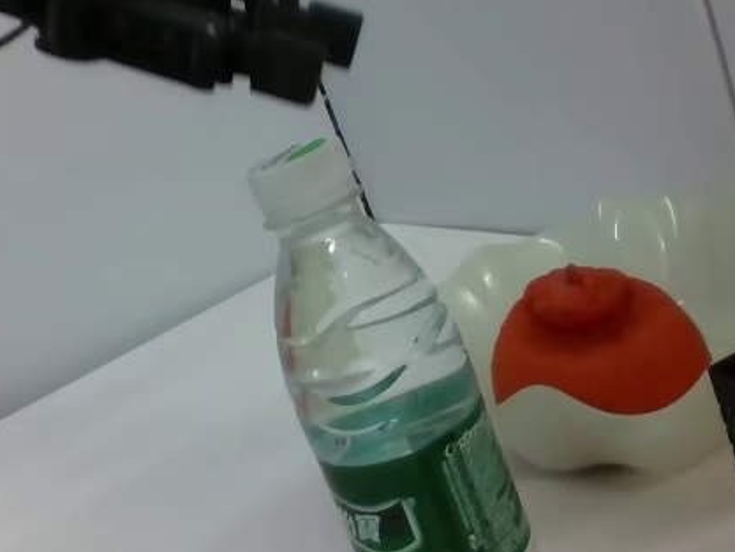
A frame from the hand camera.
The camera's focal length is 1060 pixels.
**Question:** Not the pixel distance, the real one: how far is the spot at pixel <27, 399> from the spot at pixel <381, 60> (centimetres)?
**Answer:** approx. 37.4 centimetres

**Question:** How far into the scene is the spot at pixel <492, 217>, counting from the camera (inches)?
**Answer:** approx. 30.7 inches

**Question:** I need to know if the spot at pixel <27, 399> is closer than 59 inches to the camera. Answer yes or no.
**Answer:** yes

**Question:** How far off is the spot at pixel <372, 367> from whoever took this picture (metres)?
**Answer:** approx. 0.327 metres

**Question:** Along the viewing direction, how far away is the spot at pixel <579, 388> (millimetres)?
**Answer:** approx. 425 millimetres

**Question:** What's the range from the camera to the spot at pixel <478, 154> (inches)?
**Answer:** approx. 29.7 inches

